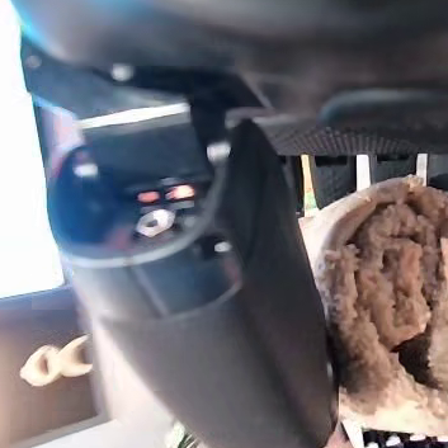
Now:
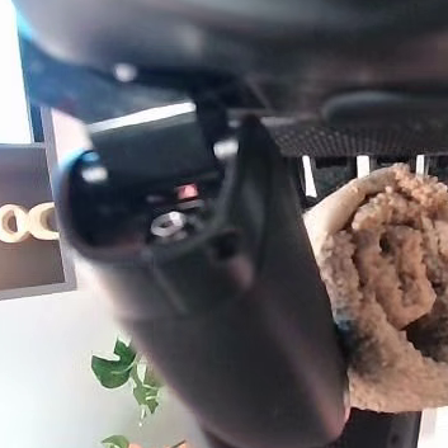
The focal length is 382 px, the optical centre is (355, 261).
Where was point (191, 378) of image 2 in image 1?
on the gripper
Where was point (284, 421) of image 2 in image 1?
on the gripper
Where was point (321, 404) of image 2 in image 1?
on the gripper
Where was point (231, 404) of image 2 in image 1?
on the gripper
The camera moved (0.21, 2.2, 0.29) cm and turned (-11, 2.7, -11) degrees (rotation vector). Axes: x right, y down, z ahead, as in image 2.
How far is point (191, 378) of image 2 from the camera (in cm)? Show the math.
In image 1: it moves with the camera, so can't triangulate
Estimated depth ≈ 7.5 cm
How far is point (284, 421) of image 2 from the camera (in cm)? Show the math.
In image 1: it moves with the camera, so can't triangulate
Estimated depth ≈ 8.9 cm
